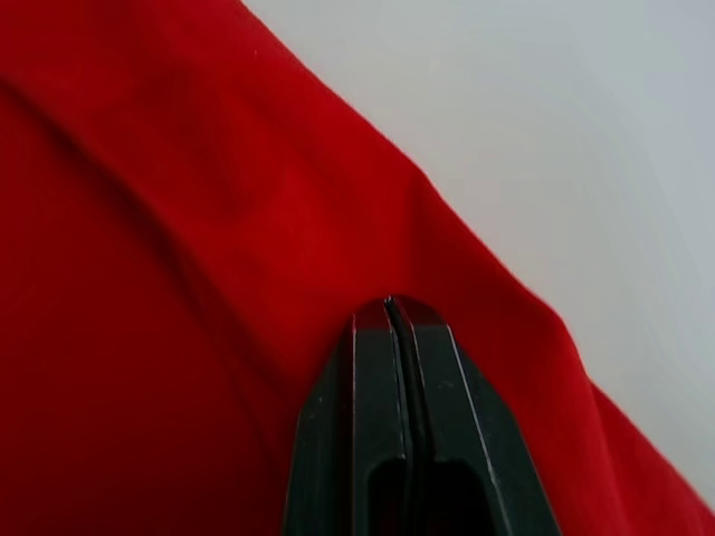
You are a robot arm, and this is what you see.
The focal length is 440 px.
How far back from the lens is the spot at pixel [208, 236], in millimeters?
92 mm
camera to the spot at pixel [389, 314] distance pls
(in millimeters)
80 mm
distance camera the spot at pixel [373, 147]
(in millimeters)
112 mm
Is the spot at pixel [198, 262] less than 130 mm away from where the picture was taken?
Yes
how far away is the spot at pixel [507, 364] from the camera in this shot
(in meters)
0.090 m
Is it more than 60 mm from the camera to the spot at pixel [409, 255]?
Yes
